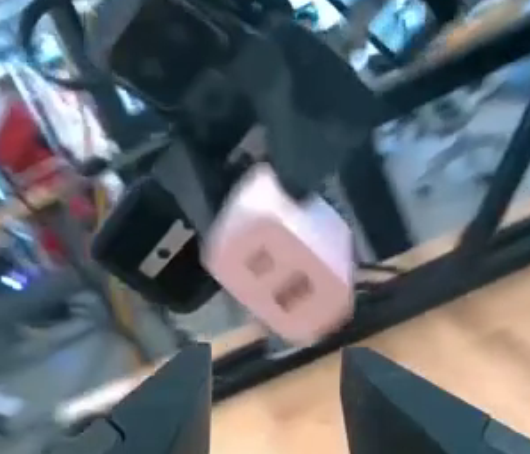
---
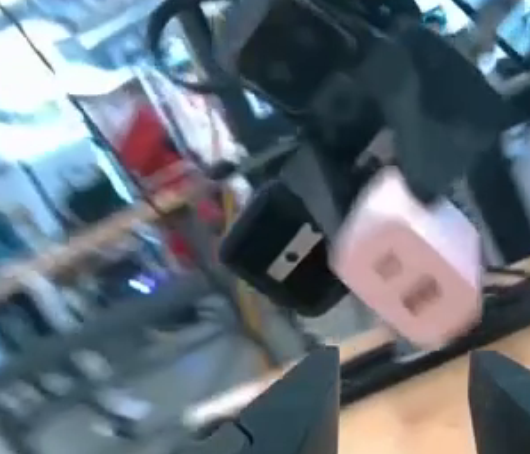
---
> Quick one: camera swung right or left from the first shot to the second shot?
Left.
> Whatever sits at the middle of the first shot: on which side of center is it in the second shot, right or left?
Right.
